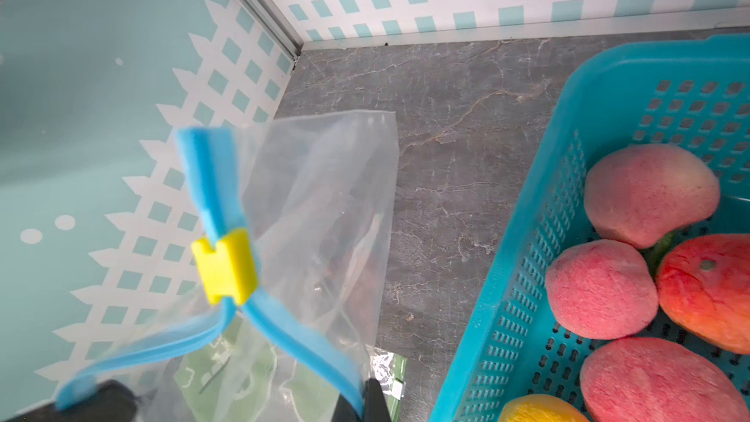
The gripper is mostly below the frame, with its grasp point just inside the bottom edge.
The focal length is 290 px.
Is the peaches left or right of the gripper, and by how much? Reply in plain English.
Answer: The TCP must translate sideways to align with the peaches, by 6.4 inches right.
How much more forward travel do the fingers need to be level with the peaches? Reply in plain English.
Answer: To be level with the peaches, the gripper must still advance 4.1 inches.
